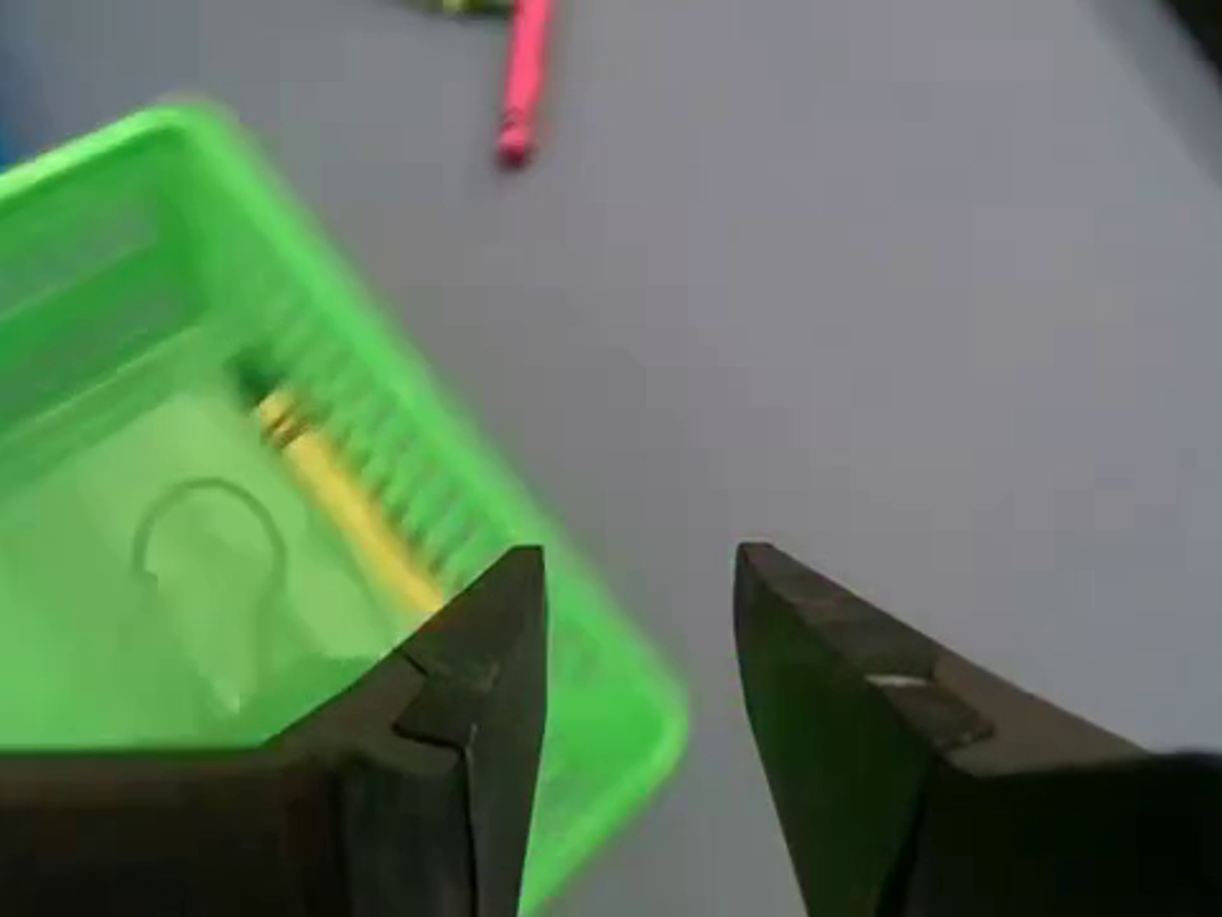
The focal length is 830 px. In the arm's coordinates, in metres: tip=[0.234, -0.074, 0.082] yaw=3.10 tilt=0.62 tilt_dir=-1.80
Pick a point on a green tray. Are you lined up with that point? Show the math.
Green tray: pixel (59, 510)
Spot straight below the gripper: (555, 629)
Gap right in the image ≈ -0.113 m
Gap up in the image ≈ 0.024 m
Image right, in the arm's axes = (cos(yaw), sin(yaw)) = (cos(3.10), sin(3.10)) = (-0.999, 0.042)
Image up, in the arm's axes = (-sin(yaw), cos(yaw)) = (-0.042, -0.999)
Move = gap right · image right + gap up · image up = -0.113 · (-0.999, 0.042) + 0.024 · (-0.042, -0.999) = (0.112, -0.029) m
New position = tip + move = (0.234, -0.074) + (0.112, -0.029) = (0.346, -0.103) m
Length of the move = √(0.112² + (-0.029)²) = 0.116 m
Lined up (within 0.02 m)? 0.116 ≥ 0.02, so no
